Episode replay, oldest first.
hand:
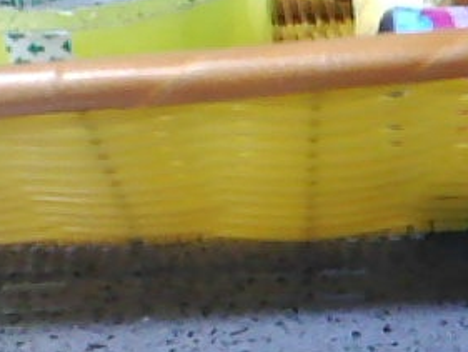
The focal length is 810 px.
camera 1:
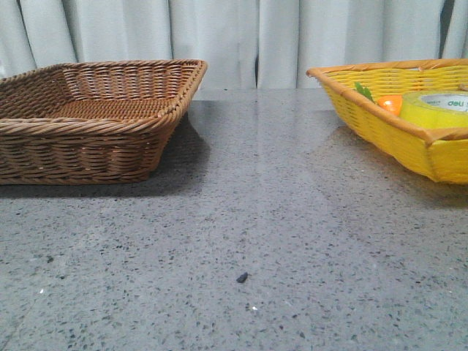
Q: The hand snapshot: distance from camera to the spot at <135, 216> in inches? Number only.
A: 7.3
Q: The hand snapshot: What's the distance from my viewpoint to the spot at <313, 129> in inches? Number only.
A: 6.1
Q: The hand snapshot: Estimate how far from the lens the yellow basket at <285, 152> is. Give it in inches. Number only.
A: 6.4
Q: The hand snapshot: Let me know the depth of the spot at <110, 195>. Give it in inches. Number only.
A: 7.0
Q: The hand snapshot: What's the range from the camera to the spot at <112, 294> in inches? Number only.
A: 7.9
